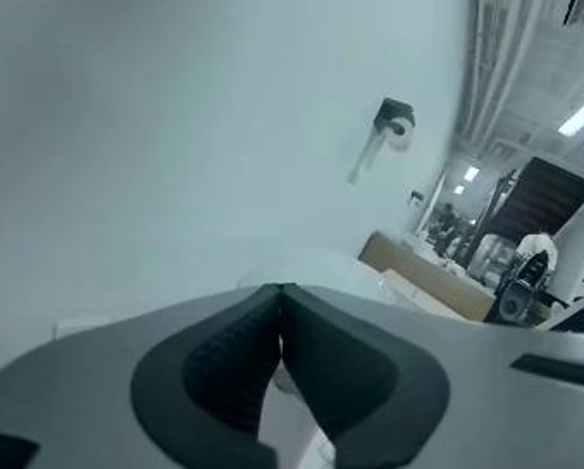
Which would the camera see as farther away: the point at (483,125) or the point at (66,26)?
The point at (483,125).
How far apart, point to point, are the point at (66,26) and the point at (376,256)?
Approx. 166.4 centimeters.
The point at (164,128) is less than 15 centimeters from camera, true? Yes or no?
No.
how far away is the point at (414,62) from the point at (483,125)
Approx. 322.0 centimeters.
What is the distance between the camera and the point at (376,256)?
Approx. 160.2 centimeters.
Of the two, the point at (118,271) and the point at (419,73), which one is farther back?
The point at (419,73).
